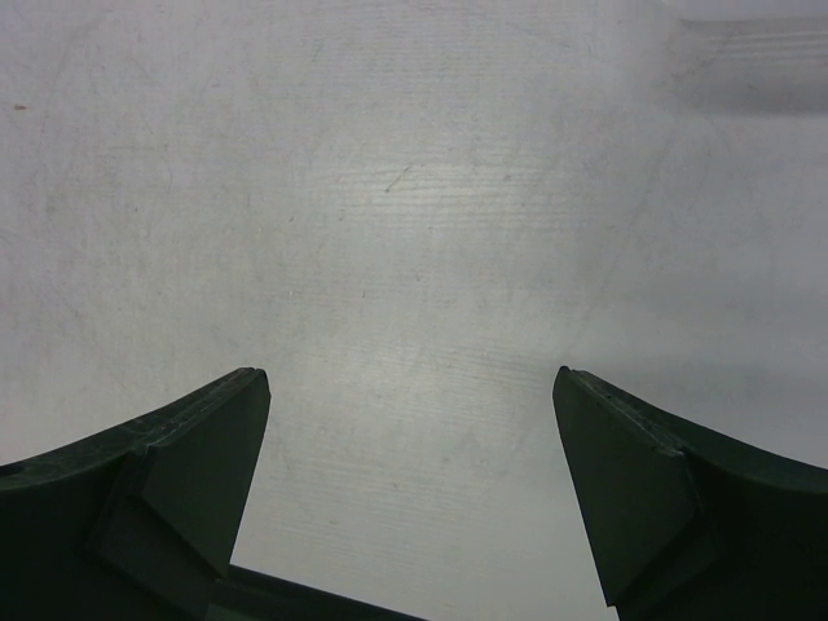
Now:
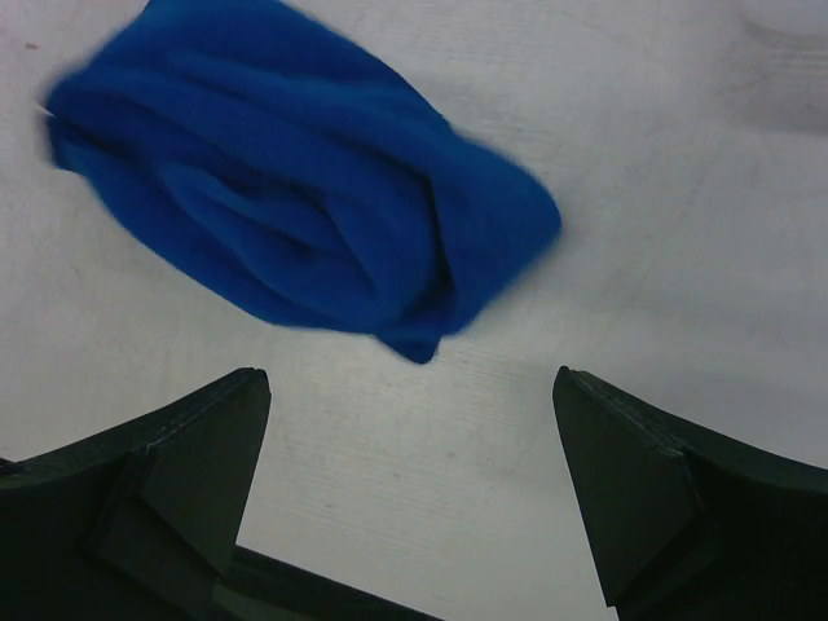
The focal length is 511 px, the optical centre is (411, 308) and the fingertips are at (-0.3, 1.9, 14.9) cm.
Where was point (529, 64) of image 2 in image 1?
[481, 74]
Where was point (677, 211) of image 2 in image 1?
[637, 200]
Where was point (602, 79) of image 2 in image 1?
[551, 82]
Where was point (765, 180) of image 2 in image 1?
[718, 162]
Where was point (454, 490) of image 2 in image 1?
[453, 496]
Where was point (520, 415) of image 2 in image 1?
[510, 415]
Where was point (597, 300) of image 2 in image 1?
[571, 294]
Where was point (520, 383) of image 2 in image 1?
[506, 383]
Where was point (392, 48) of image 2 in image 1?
[351, 74]
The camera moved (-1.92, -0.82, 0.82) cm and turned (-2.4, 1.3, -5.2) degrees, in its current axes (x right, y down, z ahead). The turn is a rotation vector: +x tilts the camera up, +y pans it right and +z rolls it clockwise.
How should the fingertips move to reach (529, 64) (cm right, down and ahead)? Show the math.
In image 1: (481, 74)
Lens distortion: small
Corrected for the turn = (481, 74) rotated by (2.4, -1.3, 5.2) degrees = (493, 55)
Parallax in x = 493 − 529 = -36 px
Pixels from centre = 493 − 411 = 82 px
Depth = (focal length × move right − pixels from centre × move ahead) / parallax = (511 × (-1.92) − 82 × 0.82) / (-36) = (-981.12 − 67.24) / (-36) = -1048.36 / (-36) = 29.1 cm
Right of the camera ≈ 6.8 cm
Down from the camera ≈ -14.1 cm
Offset = (right, down, depth) − fingertips = (6.8, -14.1, 29.1) − (-0.3, 1.9, 14.9) = (7.1, -16.0, 14.2) cm
Between the fingers? no
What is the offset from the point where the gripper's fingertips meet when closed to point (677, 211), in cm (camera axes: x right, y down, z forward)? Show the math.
In image 1: (637, 200)
Lens distortion: small
Corrected for the turn = (637, 200) rotated by (2.4, -1.3, 5.2) degrees = (635, 199)
Parallax in x = 635 − 677 = -42 px
Pixels from centre = 635 − 411 = 224 px
Depth = (focal length × move right − pixels from centre × move ahead) / parallax = (511 × (-1.92) − 224 × 0.82) / (-42) = (-981.12 − 183.68) / (-42) = -1164.8 / (-42) = 27.7 cm
Right of the camera = (x − centre x) × depth / focal length = (677 − 411) × 27.7 / 511 = 14.4 cm
Down from the camera = (y − centre y) × depth / focal length = (211 − 308) × 27.7 / 511 = -5.3 cm
Offset = (right, down, depth) − fingertips = (14.4, -5.3, 27.7) − (-0.3, 1.9, 14.9) = (14.7, -7.2, 12.8) cm
Between the fingers? no
